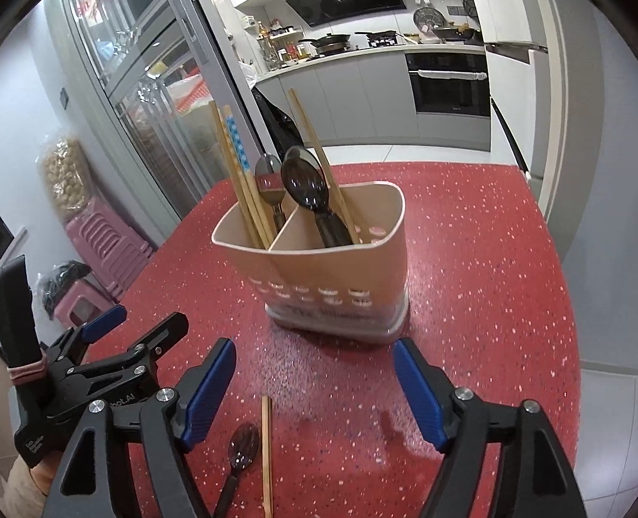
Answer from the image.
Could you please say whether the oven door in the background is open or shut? The oven door is shut.
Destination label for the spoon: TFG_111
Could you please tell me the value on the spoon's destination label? TFG_111
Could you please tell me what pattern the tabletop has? Small light speckles
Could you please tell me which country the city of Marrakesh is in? Morocco
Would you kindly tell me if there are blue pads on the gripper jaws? Yes, there are
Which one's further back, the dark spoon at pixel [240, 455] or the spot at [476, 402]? The dark spoon at pixel [240, 455]
